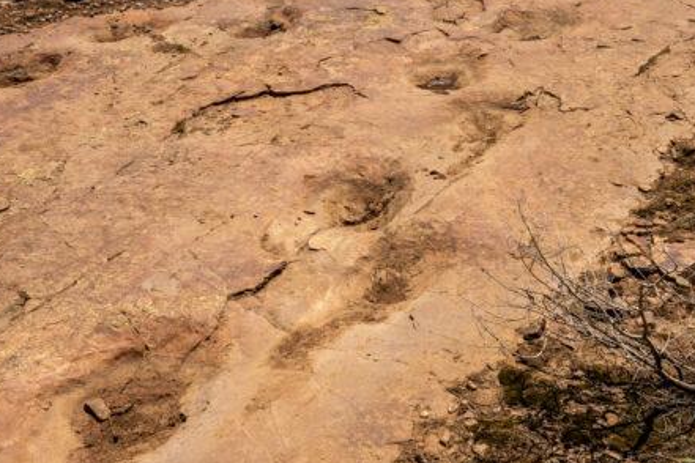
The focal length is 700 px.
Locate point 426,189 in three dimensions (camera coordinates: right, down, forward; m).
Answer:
(0.44, -0.22, 3.72)

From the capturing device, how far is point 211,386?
2849 mm

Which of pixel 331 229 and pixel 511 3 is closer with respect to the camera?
pixel 331 229

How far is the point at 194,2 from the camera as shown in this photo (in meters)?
6.13

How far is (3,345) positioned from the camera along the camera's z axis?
3.07m

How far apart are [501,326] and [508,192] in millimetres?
959

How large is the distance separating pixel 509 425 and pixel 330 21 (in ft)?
12.9

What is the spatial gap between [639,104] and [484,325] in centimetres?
217

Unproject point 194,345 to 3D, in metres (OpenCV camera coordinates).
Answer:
(-0.61, 0.48, 3.04)

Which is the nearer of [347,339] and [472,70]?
[347,339]

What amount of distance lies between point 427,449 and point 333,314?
0.86 metres

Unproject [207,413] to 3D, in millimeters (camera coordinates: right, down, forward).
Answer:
(-506, 682, 2730)

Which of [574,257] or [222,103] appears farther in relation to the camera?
[222,103]

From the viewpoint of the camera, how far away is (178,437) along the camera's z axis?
266 centimetres

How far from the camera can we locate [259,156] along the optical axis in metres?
4.08

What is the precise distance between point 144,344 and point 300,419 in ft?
2.70

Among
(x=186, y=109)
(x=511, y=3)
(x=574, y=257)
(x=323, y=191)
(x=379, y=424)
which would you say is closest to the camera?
(x=379, y=424)

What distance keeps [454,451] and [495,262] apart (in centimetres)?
104

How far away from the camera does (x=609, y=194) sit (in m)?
3.55

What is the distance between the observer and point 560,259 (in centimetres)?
317

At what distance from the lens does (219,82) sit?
4.84 meters

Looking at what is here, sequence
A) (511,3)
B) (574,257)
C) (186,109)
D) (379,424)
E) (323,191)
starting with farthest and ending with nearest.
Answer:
(511,3)
(186,109)
(323,191)
(574,257)
(379,424)

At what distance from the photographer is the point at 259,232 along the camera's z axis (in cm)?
355
